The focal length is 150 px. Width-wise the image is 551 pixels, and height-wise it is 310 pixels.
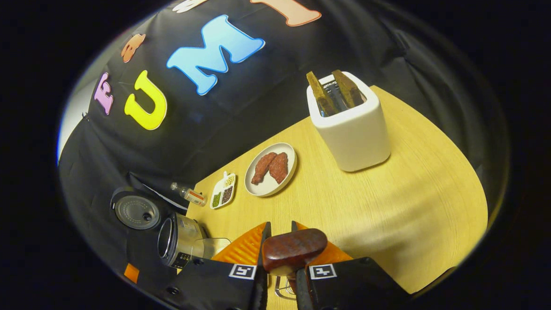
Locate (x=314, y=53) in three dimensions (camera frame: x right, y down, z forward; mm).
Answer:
(137, -430, 424)

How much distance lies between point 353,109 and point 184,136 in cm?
76.2

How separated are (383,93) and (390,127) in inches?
7.71

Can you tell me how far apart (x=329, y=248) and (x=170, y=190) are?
128.4 centimetres

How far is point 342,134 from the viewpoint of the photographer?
216mm

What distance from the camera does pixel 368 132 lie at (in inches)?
7.84

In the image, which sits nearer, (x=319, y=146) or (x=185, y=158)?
(x=319, y=146)

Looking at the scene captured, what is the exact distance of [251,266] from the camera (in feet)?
0.20

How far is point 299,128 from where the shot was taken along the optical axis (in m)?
0.54

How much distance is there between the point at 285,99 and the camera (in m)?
0.56

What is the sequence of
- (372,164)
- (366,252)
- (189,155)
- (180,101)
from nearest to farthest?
(366,252)
(372,164)
(180,101)
(189,155)

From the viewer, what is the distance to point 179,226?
1.266 ft

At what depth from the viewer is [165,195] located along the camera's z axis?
98.7 centimetres

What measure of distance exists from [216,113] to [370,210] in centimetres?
65.9

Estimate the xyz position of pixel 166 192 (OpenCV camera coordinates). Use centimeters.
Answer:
(-92.3, 34.3, 97.5)

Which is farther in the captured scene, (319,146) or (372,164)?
(319,146)

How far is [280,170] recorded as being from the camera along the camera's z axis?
43.0cm
